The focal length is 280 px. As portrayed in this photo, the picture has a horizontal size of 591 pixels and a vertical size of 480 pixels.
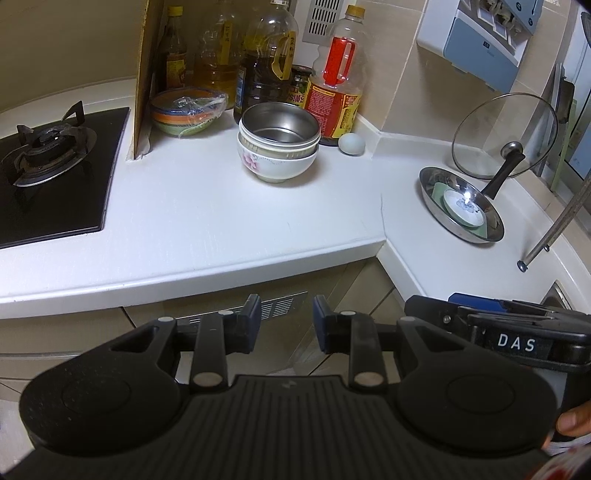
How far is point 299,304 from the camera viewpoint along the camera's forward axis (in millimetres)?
491

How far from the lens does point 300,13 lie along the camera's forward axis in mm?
468

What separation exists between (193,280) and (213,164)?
0.217 metres

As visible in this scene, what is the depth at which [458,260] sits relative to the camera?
38.5 cm

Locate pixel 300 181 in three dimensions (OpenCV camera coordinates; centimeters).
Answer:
(1.9, -8.4, 43.6)

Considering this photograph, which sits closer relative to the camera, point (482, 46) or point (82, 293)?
point (82, 293)

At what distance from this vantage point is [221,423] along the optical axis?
1.77 inches

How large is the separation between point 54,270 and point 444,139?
2.715 ft

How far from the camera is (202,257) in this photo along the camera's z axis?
0.990ft

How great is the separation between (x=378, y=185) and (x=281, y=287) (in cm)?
25.0

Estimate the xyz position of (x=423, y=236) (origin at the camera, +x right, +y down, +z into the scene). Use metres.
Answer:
(0.218, 0.004, 0.405)

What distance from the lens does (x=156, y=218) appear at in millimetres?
327

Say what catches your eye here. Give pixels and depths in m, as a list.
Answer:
- steel bowl (280, 126): 0.415 m
- flowered white bowl (275, 163): 0.354 m

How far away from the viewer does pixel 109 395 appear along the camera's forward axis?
4.6 cm

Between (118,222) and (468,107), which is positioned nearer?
(118,222)

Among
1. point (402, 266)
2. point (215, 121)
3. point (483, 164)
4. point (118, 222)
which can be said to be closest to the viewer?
point (118, 222)

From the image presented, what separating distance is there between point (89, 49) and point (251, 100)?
477 mm

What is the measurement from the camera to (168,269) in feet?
0.923
